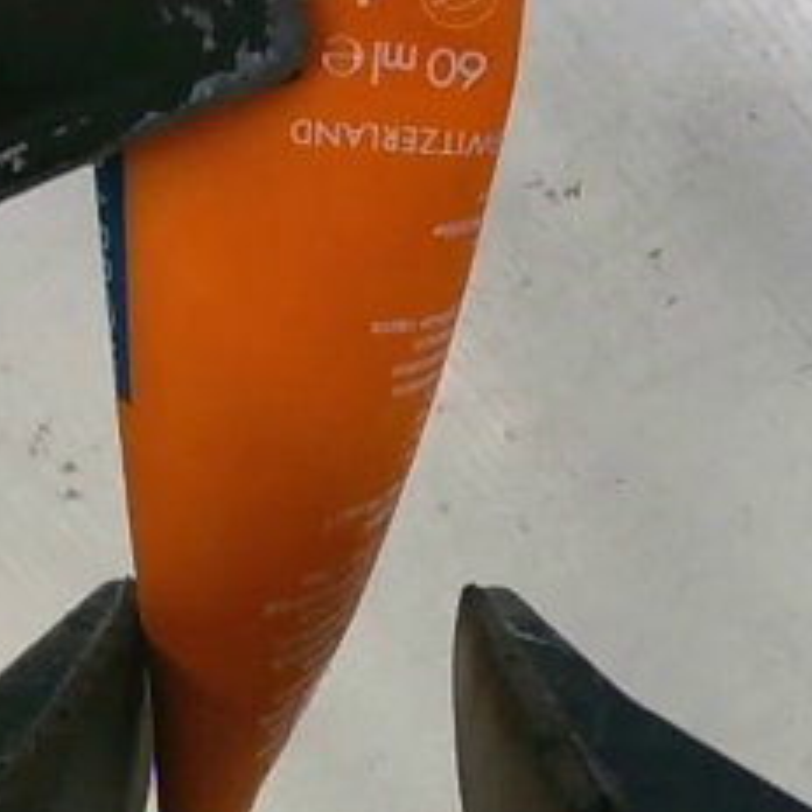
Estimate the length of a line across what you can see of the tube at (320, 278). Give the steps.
Real size ~ 3.1 cm
Endpoints: (106, 262), (462, 289)
Apparent size = sqrt((462 - 106)**2 + (289 - 262)**2) = 357 px
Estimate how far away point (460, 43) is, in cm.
10.9
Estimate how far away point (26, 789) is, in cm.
8.8
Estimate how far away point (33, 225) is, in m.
0.356
